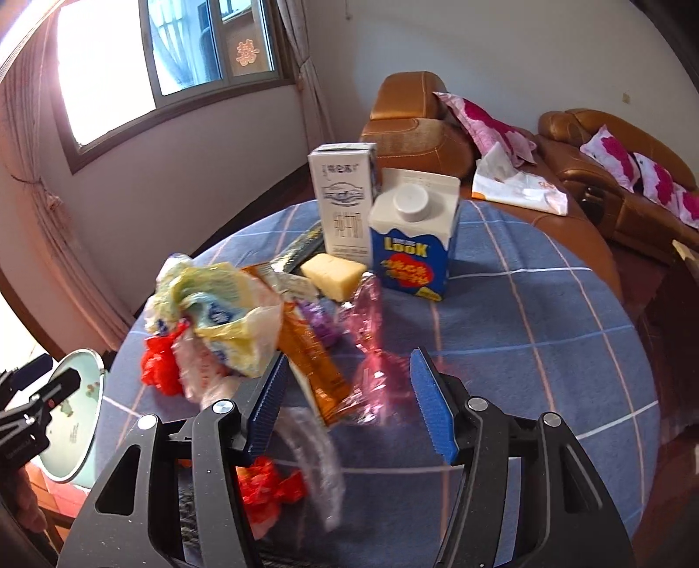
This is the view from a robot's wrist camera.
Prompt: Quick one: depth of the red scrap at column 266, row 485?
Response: Somewhere near 11.7 cm.

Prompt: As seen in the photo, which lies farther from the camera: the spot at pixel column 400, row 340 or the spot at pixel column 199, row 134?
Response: The spot at pixel column 199, row 134 is more distant.

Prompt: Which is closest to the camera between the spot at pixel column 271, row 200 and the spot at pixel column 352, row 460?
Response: The spot at pixel column 352, row 460 is closer to the camera.

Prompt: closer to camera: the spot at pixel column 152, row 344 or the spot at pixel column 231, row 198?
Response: The spot at pixel column 152, row 344.

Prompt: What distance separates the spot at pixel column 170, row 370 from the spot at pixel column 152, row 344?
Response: My estimate is 2.7 cm.

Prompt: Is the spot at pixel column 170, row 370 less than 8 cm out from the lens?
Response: no

